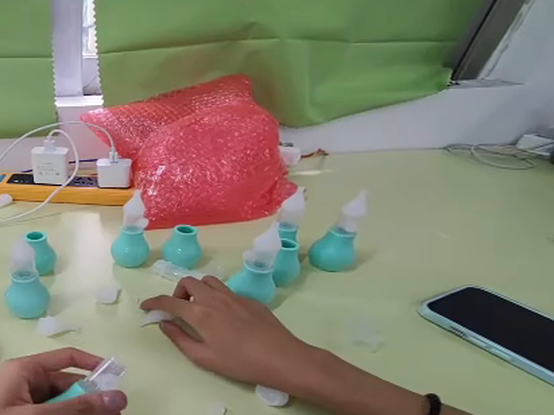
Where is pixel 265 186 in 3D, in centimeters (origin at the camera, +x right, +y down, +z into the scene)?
(-1.3, -3.5, 58.5)

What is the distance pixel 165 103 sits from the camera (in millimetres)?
597

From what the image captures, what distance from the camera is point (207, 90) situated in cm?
62.5

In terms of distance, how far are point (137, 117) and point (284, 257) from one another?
0.996 feet

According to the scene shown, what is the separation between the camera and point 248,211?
1.870ft

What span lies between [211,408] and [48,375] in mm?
113

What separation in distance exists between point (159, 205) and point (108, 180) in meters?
0.082

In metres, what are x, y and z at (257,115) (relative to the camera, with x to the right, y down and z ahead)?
(-0.023, -0.150, 0.583)

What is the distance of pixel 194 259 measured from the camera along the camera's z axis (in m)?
0.435

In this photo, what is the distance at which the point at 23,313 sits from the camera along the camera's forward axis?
1.002 ft

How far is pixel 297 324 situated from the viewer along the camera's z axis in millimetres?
397

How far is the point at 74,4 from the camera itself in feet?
1.786

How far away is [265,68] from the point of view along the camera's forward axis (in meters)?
0.669

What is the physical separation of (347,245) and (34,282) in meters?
0.298

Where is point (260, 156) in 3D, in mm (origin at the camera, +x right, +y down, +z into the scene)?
(-18, -82, 574)

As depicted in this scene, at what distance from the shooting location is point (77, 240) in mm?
443
